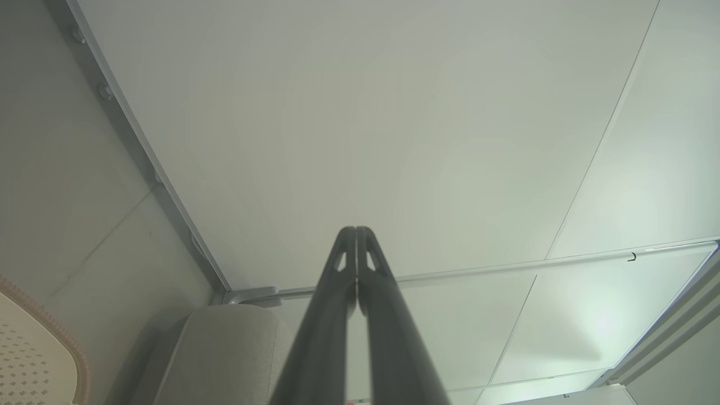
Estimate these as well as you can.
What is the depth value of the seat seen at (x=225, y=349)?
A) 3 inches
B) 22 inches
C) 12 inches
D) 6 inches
B)
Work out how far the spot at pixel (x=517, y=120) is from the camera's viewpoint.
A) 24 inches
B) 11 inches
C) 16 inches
A)
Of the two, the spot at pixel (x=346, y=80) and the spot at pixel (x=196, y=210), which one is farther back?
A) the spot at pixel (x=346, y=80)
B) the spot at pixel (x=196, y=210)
B)
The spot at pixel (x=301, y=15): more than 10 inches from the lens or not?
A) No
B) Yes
B)
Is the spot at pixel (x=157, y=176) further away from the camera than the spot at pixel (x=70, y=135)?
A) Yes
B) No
A)
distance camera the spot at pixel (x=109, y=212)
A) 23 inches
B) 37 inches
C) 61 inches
A)
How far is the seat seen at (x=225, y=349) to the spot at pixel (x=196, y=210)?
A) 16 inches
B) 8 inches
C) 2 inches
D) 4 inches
A)
